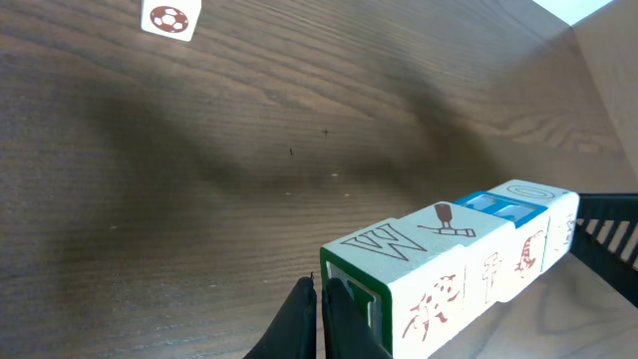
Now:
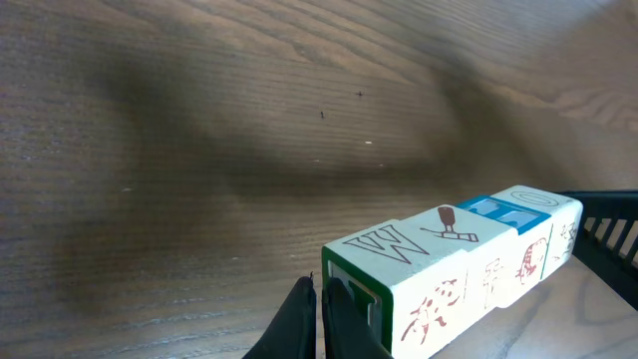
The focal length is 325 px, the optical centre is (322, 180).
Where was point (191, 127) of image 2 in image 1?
[172, 168]
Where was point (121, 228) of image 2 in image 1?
[107, 263]
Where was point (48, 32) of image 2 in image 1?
[44, 91]
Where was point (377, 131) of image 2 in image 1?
[342, 163]
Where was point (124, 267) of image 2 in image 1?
[110, 298]
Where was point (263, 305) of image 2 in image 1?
[239, 328]
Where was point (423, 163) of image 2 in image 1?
[386, 190]
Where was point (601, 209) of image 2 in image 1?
moved
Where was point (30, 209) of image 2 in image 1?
[24, 249]
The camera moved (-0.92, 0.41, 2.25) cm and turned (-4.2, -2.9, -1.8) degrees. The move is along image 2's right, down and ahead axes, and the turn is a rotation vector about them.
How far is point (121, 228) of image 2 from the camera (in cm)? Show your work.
Match in image 1: (107, 263)
Lens distortion: small
Without the rotation = (107, 263) rotated by (4.2, 2.9, 1.8) degrees = (131, 230)
Shift in x = 131 - 121 = 10 px
Pixels from centre = 131 - 322 = -191 px
Depth = (focal length * move right - pixels from centre * move ahead) / shift = (325 * (-0.92) - (-191) * 2.25) / 10 = (-299 - (-429.75)) / 10 = 130.75 / 10 = 13.1 cm
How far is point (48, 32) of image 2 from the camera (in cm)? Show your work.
Match in image 1: (44, 91)
Lens distortion: small
Without the rotation = (44, 91) rotated by (4.2, 2.9, 1.8) degrees = (68, 61)
Shift in y = 61 - 32 = 29 px
Pixels from centre = 61 - 180 = -119 px
Depth = (focal length * move down - pixels from centre * move ahead) / shift = (325 * 0.41 - (-119) * 2.25) / 29 = (133.25 - (-267.75)) / 29 = 401 / 29 = 13.8 cm
